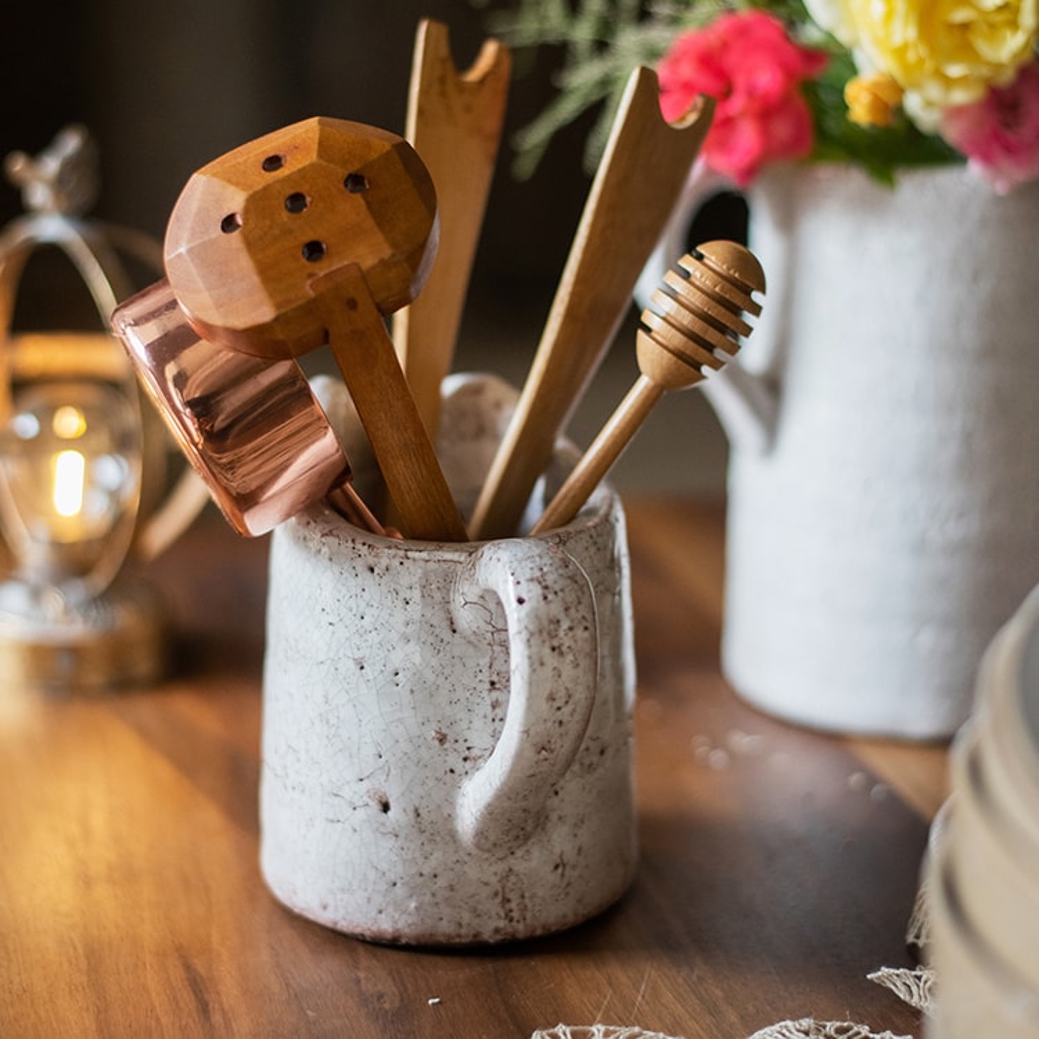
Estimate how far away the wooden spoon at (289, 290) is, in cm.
64.0
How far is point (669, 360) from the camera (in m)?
0.676
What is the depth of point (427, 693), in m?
0.704
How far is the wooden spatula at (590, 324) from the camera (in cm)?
73.6
